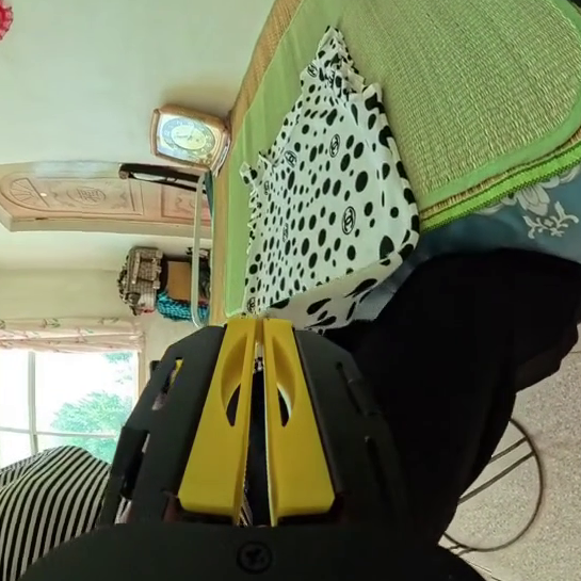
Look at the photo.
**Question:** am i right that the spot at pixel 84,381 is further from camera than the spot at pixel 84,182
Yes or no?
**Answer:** Yes

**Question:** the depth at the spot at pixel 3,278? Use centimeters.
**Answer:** Around 241cm

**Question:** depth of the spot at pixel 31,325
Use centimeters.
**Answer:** Around 245cm

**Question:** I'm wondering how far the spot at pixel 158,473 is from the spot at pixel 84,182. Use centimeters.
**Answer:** Around 213cm

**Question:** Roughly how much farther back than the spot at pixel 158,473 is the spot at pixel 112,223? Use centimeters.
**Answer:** Around 211cm

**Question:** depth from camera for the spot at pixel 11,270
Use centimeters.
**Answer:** Around 246cm

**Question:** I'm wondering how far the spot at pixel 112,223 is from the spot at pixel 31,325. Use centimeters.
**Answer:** Around 163cm

